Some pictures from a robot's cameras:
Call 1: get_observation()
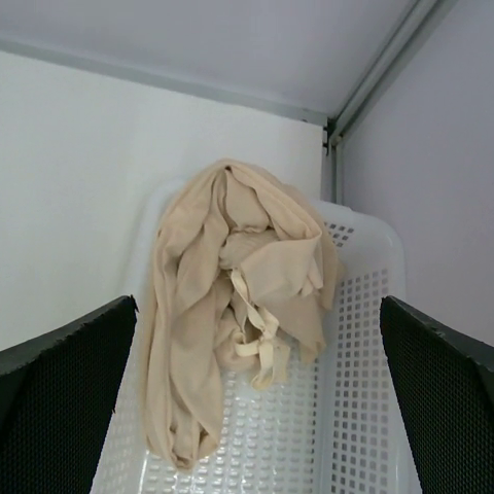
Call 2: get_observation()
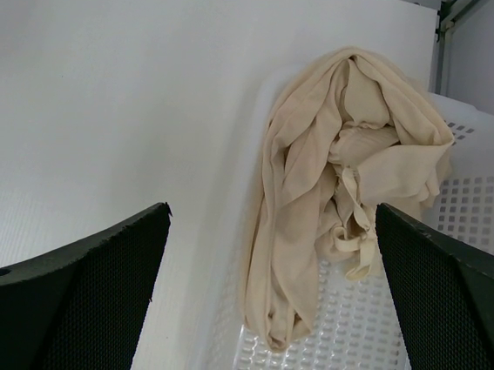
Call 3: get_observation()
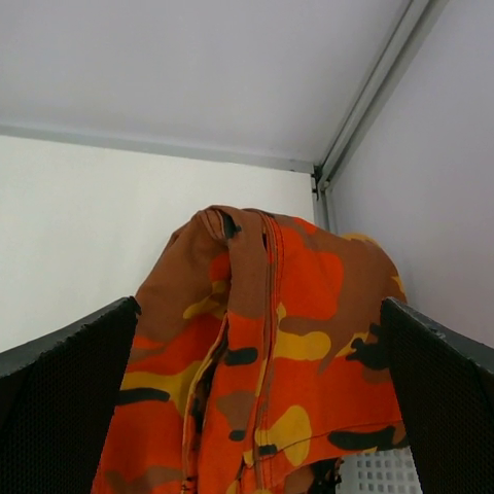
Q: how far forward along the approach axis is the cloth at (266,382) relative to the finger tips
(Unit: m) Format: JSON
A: {"value_m": 0.038}
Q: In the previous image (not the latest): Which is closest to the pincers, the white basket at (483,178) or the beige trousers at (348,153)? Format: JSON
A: {"value": "beige trousers"}
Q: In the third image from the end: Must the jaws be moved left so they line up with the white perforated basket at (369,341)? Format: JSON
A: {"value": false}
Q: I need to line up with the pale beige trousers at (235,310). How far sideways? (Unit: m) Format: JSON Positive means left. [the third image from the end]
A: {"left_m": 0.025}
